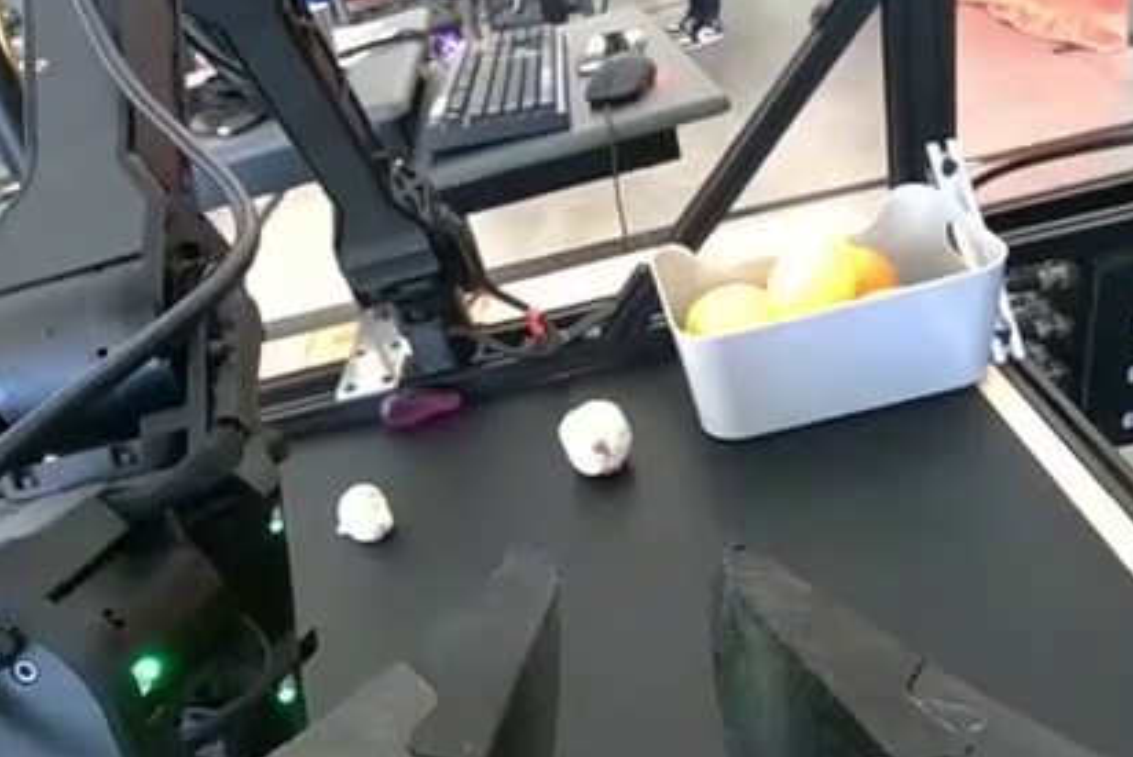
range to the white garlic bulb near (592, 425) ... 21.5 inches
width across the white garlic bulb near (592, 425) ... 1.6 inches
